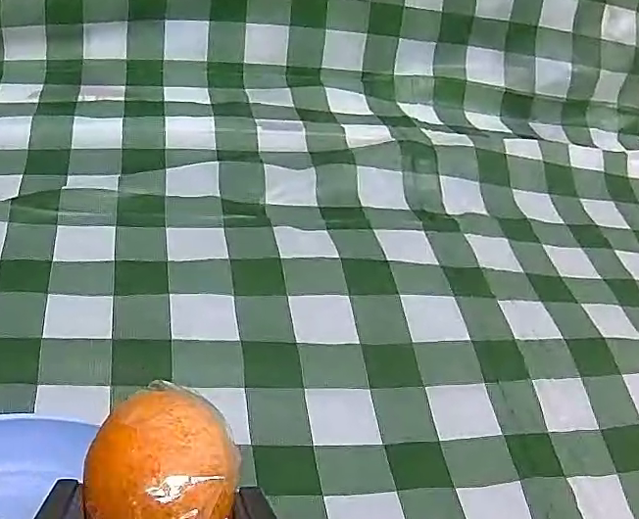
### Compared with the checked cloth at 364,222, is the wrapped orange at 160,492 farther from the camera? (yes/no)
no

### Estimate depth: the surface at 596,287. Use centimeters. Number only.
45

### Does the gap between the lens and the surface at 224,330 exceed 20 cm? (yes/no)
yes

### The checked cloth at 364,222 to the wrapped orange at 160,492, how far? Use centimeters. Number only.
33

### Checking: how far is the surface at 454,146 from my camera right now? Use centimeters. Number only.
51

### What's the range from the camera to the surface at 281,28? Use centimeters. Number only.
55

